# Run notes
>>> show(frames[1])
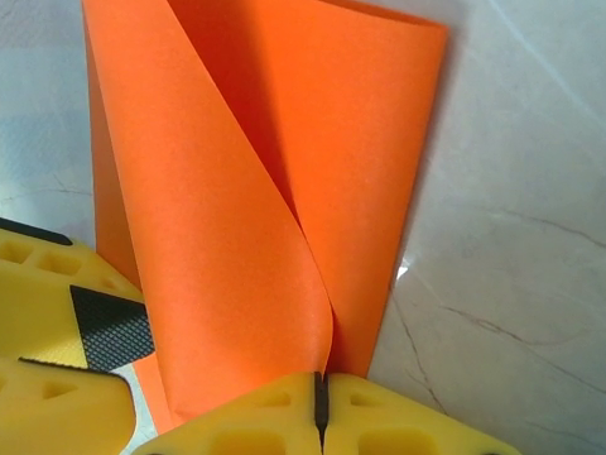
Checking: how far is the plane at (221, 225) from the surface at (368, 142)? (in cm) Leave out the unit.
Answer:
3.3
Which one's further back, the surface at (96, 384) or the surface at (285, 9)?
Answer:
surface at (96, 384)
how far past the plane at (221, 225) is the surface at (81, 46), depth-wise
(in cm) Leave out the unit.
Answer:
3.3
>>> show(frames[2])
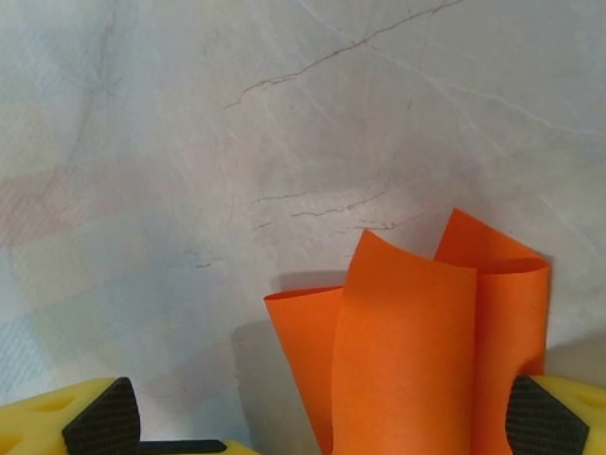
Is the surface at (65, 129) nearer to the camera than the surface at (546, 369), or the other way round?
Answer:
surface at (546, 369)
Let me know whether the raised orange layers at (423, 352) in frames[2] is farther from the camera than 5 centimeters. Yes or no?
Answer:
yes
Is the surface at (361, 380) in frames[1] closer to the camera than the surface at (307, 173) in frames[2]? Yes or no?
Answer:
yes
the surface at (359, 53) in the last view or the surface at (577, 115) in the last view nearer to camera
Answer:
surface at (577, 115) in the last view
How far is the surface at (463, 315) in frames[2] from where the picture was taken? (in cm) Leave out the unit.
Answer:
8.2
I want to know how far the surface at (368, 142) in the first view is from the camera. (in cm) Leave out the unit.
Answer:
6.8
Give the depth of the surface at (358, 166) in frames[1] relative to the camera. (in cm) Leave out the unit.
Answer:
7.1
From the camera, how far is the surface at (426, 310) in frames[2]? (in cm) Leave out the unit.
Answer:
8.1
